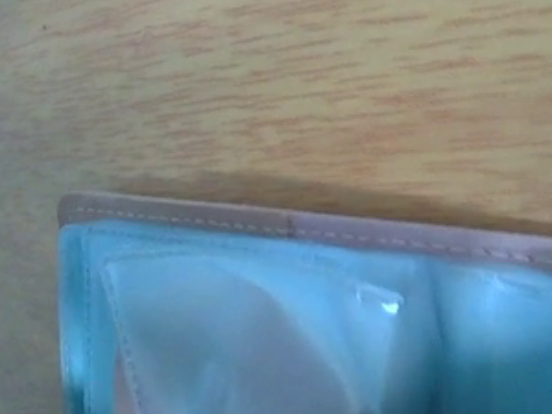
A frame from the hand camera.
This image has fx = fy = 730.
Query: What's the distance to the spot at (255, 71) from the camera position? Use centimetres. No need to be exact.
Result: Roughly 12 cm.
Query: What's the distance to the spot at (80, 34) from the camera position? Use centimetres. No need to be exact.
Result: Roughly 15 cm.
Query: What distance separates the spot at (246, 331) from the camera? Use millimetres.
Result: Roughly 117 mm.
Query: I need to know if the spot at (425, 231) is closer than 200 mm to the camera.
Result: Yes.
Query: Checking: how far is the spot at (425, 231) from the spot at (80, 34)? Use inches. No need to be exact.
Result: Roughly 3 in.
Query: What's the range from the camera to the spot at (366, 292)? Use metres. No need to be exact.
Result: Roughly 0.10 m.
